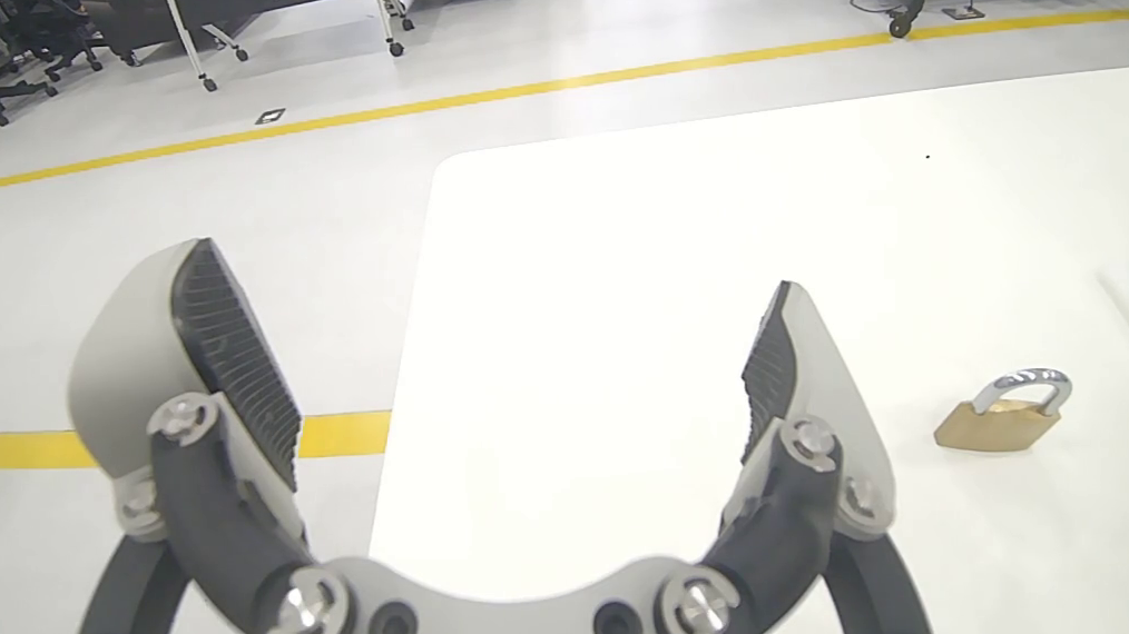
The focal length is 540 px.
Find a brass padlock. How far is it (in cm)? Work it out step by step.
Position in the image: (991, 422)
Endpoints: (960, 448), (1067, 376)
Size in pixels = √((1067 − 960)² + (448 − 376)²) = 129 px
Actual size ≈ 6.1 cm
Depth = focal length × actual size / size in pixels = 540 × 6.1 / 129 = 25.5 cm
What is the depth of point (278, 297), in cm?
158.0
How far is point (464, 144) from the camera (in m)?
1.999
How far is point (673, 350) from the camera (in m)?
0.337
